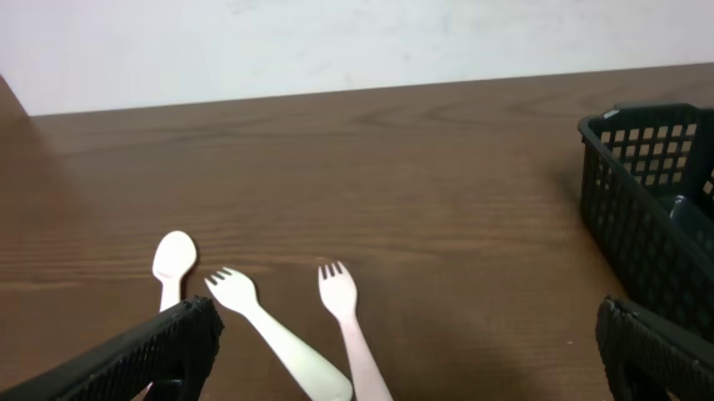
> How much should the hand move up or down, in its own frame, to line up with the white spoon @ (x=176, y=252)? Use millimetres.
134 down
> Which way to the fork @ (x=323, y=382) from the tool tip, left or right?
left
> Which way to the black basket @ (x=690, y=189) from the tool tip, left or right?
right
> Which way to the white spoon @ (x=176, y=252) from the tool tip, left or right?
left
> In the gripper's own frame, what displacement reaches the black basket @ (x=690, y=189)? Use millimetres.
248 to the right, 90 down and 237 forward
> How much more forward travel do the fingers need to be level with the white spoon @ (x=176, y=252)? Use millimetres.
206
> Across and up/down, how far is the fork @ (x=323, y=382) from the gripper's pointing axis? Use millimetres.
48 to the left and 145 down
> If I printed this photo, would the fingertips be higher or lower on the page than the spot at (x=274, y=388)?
Higher.
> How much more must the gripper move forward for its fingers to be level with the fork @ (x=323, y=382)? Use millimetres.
93
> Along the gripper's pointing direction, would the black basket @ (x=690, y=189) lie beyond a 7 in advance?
Yes.
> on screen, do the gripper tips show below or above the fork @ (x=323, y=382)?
Above.
